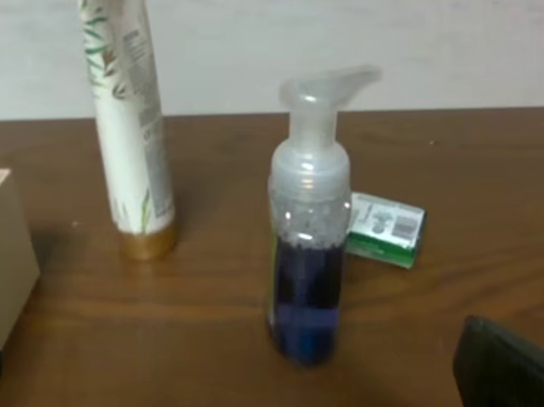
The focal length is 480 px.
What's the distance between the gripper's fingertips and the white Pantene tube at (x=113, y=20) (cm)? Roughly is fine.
24 centimeters
